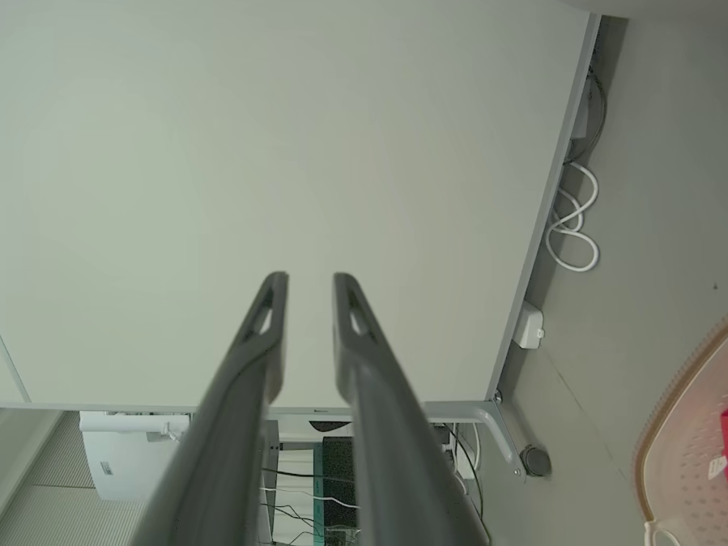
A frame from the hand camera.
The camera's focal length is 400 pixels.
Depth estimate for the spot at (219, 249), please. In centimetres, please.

75.6 cm

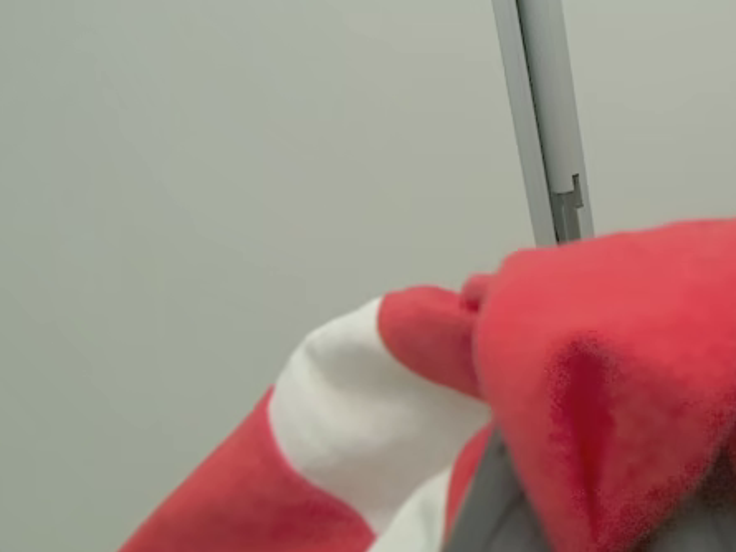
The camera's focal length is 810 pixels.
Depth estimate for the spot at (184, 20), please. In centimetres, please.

60.4 cm

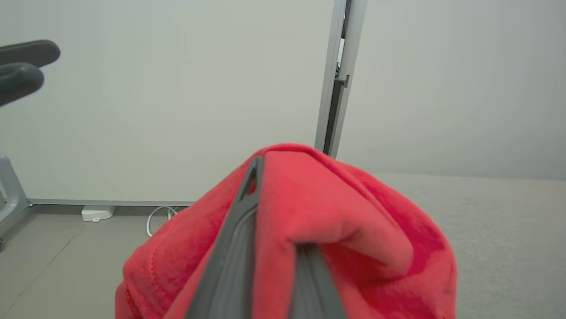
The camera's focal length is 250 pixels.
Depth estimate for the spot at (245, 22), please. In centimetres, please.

56.8 cm

